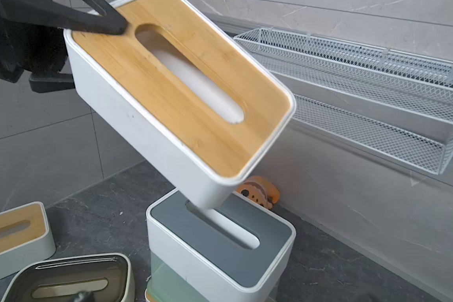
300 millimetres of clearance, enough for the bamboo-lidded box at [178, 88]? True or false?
true
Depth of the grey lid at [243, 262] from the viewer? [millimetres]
The depth is 307 millimetres.
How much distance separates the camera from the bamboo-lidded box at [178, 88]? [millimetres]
It's 205 millimetres away.
